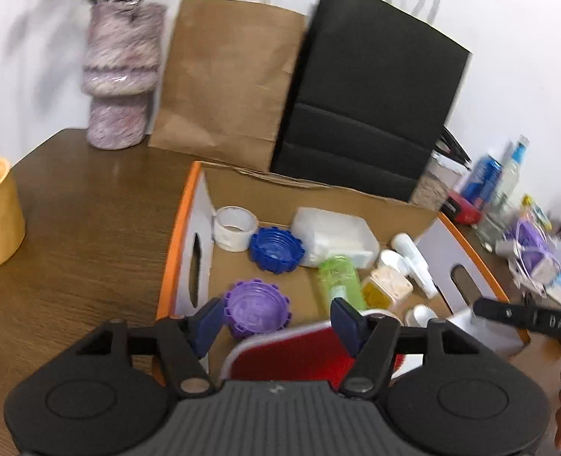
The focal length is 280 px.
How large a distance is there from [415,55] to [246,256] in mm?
378

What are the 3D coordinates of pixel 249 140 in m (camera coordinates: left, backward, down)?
(0.049, -0.421, -0.137)

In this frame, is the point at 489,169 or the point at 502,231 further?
the point at 489,169

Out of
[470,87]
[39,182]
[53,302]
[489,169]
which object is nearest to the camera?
[53,302]

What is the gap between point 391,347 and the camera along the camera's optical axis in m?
0.077

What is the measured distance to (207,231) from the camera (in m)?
0.253

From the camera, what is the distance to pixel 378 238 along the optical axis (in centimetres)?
35.8

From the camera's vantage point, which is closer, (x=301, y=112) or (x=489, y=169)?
(x=301, y=112)

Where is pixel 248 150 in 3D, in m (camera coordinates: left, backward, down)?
(0.050, -0.427, -0.122)

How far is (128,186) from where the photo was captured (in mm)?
320

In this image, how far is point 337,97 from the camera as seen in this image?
36.9cm

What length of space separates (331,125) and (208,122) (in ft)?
0.623

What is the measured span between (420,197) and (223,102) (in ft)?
1.307

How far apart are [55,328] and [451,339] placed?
0.249m

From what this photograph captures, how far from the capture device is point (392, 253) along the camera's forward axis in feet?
1.075

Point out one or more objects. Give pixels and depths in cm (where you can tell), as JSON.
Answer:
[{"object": "red brush", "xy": [295, 354]}, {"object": "purple cap", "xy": [255, 309], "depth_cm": 20.9}, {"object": "orange-rimmed cardboard box", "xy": [182, 225], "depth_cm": 18.2}]

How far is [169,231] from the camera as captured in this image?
278mm

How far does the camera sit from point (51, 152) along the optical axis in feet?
1.101
